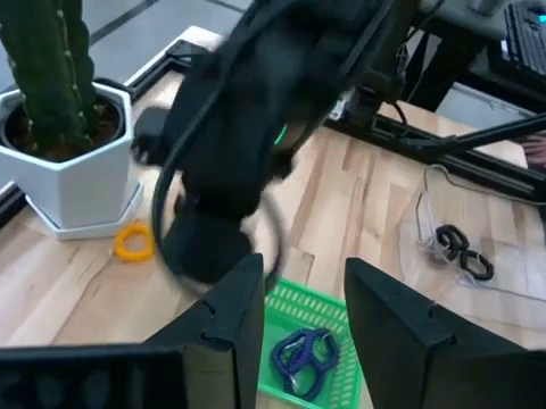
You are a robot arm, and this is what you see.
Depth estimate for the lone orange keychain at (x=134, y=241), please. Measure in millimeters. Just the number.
453

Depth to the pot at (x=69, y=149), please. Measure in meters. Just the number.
0.357

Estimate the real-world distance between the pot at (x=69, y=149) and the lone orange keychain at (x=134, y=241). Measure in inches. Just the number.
5.5

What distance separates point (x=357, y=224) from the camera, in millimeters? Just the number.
542

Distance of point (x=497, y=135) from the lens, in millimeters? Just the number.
587

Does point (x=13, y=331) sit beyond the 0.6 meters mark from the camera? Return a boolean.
False

